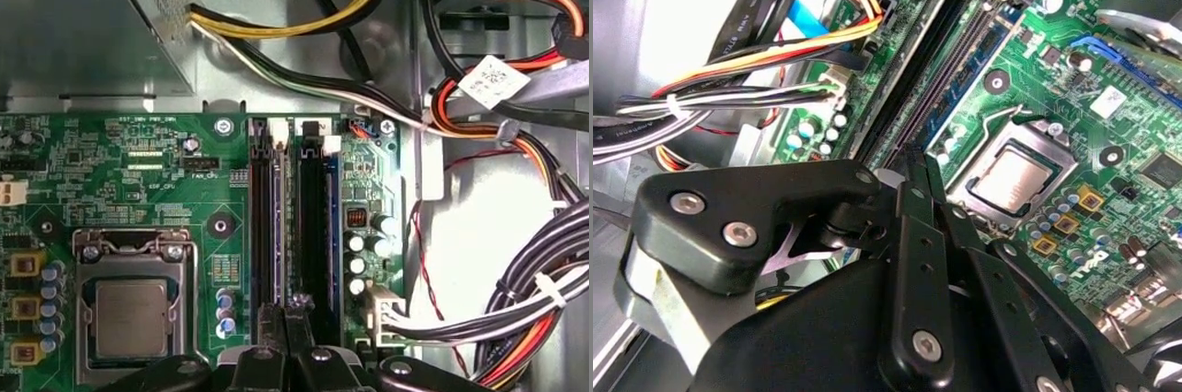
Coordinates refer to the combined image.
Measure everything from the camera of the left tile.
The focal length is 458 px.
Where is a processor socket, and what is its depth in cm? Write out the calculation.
Location: (132, 317)
Opposite edges: (130, 279), (130, 360)
Span in the image = 360 - 279 = 81 px
Real span ~ 3.4 cm
Depth = focal length * real span / span in the image = 458 * 3.4 / 81 = 19.2 cm
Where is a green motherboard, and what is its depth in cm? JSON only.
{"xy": [177, 185], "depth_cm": 20.1}
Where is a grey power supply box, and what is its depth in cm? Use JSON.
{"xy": [16, 12], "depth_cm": 9.3}
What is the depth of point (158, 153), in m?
0.201
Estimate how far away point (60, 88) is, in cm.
18.5
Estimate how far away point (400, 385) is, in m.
0.089
